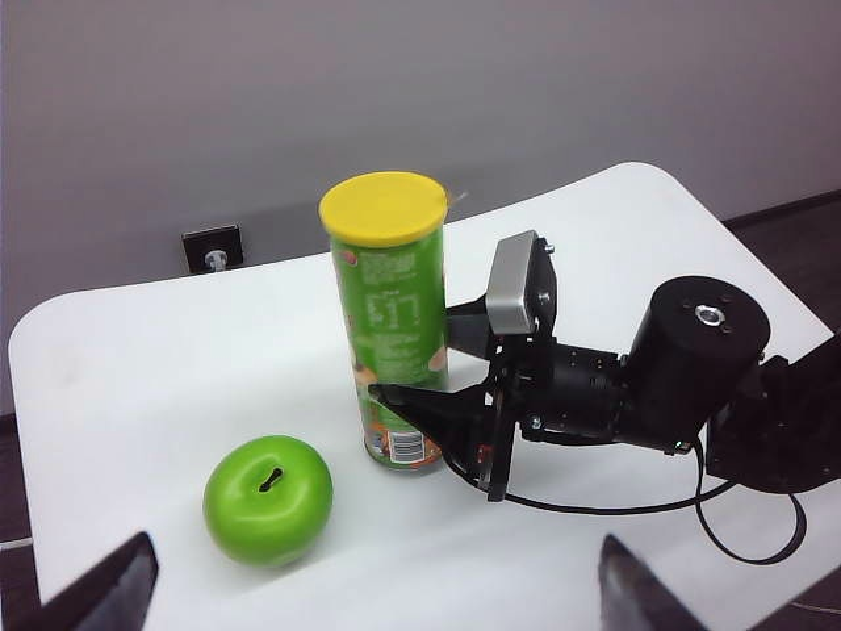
Query: Sorting the image centre and the apple by x ascending, which comes first, the centre or the object?
Result: the object
Query: If x were measured leftward from the right edge, which of the apple and the image centre would have the higher x, the object or the centre?
Result: the object
